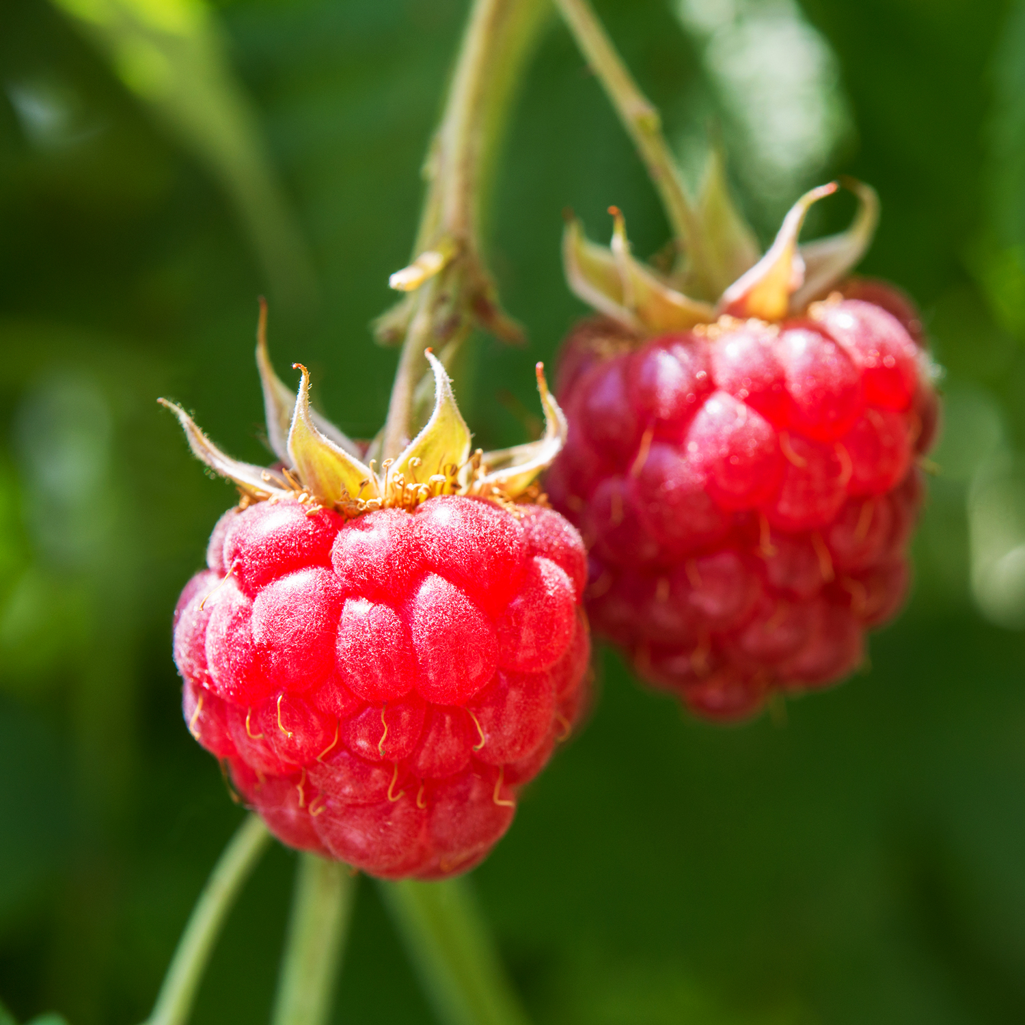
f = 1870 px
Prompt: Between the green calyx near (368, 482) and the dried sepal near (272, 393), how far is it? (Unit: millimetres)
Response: That's roughly 9mm.

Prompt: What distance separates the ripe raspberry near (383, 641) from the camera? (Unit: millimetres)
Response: I'd say 85mm.

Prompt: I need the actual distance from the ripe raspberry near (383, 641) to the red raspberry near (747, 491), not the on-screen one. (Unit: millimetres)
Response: approx 25mm

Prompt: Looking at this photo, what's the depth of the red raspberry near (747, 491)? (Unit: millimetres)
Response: Close to 100mm.

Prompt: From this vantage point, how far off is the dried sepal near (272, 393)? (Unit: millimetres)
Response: About 95mm.

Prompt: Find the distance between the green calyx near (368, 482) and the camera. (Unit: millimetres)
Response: 90mm from the camera.

